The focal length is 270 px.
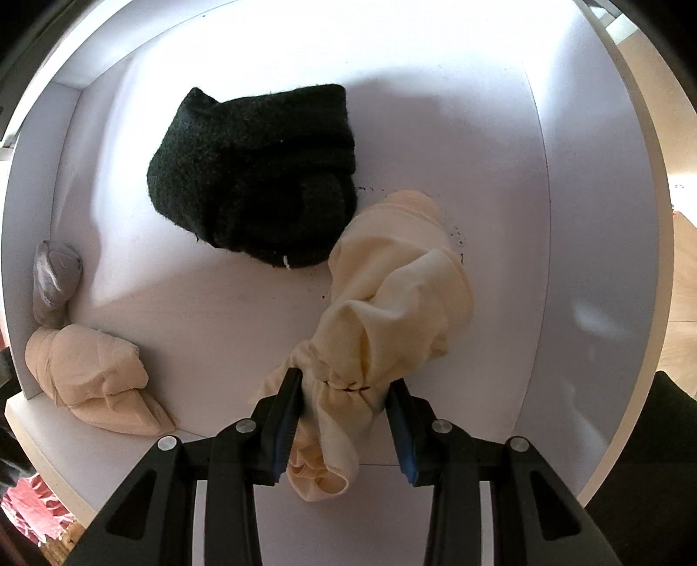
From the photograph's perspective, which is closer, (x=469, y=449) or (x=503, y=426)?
(x=469, y=449)

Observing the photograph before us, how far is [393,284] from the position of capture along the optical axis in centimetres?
8.4

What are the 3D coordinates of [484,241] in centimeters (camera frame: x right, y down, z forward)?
(7.1, -2.8, 12.0)

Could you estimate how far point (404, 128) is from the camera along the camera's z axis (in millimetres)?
114

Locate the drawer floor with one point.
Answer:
[218, 314]

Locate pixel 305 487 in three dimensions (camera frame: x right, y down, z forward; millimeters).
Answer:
(-19, 92, 105)

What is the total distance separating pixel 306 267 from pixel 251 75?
0.132 m

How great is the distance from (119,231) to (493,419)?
0.905 ft

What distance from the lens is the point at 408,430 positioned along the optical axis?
74 millimetres

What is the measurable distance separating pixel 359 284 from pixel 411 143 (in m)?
0.081

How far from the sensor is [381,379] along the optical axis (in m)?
0.086

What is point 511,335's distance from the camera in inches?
4.96

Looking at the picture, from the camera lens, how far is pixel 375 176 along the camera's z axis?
0.394 feet

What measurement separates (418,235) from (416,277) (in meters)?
0.023

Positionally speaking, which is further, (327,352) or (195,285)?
(195,285)

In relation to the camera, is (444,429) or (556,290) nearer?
(444,429)

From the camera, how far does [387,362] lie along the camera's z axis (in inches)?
3.26

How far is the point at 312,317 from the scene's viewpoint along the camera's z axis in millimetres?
129
